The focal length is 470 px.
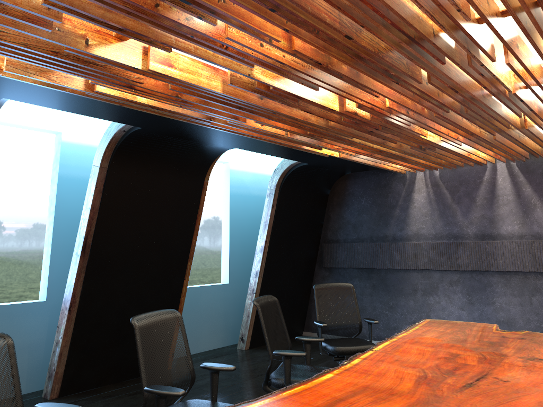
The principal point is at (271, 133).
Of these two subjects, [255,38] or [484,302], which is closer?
[255,38]

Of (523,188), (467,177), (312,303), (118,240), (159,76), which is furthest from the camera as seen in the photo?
(312,303)

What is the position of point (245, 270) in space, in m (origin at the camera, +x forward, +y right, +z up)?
(8.83, -0.50, -2.59)

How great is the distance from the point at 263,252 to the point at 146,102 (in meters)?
4.66

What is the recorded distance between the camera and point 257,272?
7.96 metres

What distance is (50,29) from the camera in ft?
8.67

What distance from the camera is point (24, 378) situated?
18.5 ft

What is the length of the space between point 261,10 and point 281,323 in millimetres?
3374

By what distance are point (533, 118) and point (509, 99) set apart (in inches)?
34.5

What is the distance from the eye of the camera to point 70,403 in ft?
17.2

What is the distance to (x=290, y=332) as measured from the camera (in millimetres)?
8743

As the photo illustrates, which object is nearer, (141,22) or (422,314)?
(141,22)

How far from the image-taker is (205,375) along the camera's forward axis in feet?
20.7

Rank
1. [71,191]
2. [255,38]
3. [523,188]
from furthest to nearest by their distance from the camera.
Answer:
[523,188] → [71,191] → [255,38]

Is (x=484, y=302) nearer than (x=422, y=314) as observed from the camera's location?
Yes

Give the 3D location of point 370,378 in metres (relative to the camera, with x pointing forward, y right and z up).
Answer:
(3.17, 0.68, -1.67)

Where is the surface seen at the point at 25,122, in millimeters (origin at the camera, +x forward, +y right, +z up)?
(6135, -3242, 154)

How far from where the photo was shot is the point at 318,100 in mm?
4086

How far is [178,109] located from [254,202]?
530 centimetres

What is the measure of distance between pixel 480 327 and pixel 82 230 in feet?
15.3

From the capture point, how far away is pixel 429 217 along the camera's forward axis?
7.89 m

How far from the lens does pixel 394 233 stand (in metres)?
8.23

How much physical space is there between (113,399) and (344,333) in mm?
2818
